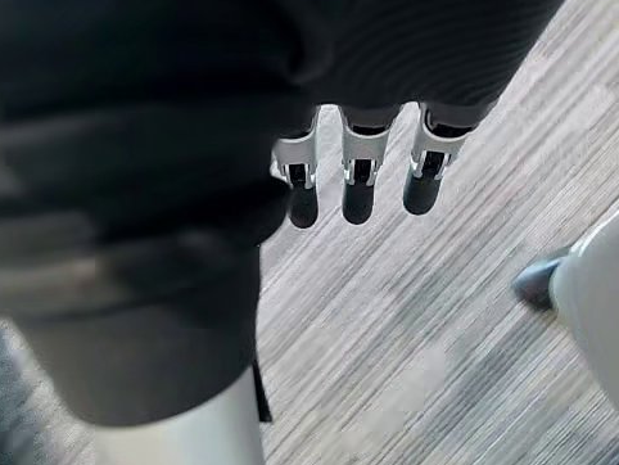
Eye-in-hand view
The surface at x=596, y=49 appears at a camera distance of 51.6 cm.
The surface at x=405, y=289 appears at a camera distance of 56.4 cm.
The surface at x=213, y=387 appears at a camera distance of 6.5 cm.
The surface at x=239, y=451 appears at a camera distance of 7.2 cm.
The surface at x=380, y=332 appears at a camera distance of 56.6 cm.
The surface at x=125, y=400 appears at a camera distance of 6.1 cm.
